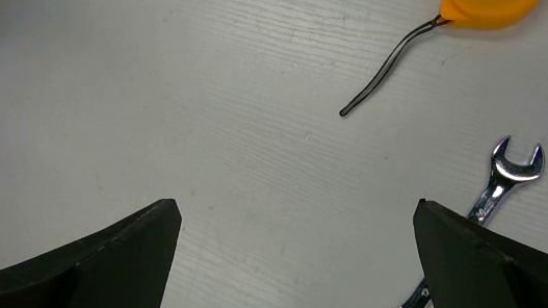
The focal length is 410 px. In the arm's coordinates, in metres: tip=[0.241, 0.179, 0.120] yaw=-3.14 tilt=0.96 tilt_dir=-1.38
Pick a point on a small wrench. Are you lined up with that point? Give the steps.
Small wrench: pixel (506, 176)
Where the gripper would land if it went straight down: (345, 197)
Error right in the picture ≈ 0.095 m
Error up in the picture ≈ 0.013 m
Picture right, in the arm's axes = (cos(yaw), sin(yaw)) = (cos(-3.14), sin(-3.14)) = (-1.000, -0.002)
Picture up, in the arm's axes = (-sin(yaw), cos(yaw)) = (0.002, -1.000)
Move = error right × picture right + error up × picture up = 0.095 × (-1.000, -0.002) + 0.013 × (0.002, -1.000) = (-0.095, -0.013) m
New position = tip + move = (0.241, 0.179) + (-0.095, -0.013) = (0.146, 0.166) m
Length of the move = √((-0.095)² + (-0.013)²) = 0.096 m
Lined up (within 0.02 m)? 0.096 ≥ 0.02, so no
